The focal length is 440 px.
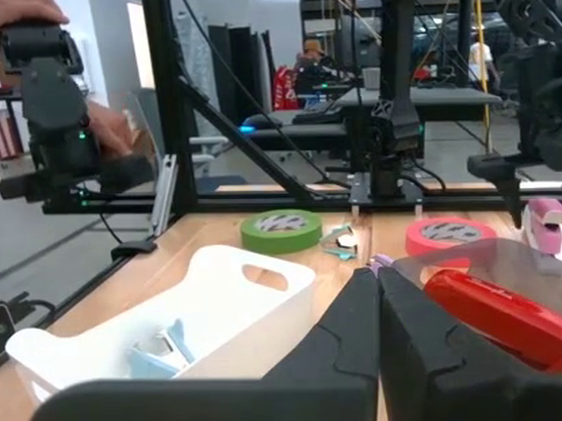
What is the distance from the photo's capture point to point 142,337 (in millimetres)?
391

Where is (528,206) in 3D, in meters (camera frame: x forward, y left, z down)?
(0.543, -0.328, -0.006)

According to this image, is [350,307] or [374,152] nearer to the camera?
[350,307]

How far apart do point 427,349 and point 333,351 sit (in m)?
0.014

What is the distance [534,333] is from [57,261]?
8.769ft

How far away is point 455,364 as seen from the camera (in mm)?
59

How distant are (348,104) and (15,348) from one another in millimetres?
1042

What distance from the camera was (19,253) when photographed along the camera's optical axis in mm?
2706

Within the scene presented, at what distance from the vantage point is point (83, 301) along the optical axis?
21.33 inches

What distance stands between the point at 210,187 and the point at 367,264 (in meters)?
0.457

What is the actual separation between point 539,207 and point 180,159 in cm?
56.9

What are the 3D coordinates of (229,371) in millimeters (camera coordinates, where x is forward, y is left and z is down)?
(293, 33, 106)

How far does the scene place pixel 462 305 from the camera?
1.068 feet

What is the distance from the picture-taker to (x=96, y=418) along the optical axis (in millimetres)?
37

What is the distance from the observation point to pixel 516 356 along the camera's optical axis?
1.010ft

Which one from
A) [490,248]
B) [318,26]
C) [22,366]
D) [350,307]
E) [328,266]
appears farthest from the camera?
[318,26]

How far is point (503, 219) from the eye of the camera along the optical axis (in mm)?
660

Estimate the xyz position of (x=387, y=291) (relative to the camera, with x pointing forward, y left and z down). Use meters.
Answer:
(0.087, -0.022, 0.016)

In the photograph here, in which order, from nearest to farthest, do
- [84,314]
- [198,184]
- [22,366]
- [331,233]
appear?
[22,366]
[84,314]
[331,233]
[198,184]

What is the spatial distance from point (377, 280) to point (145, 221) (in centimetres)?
77.4

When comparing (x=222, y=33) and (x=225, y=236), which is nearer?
(x=225, y=236)

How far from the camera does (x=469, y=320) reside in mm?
325
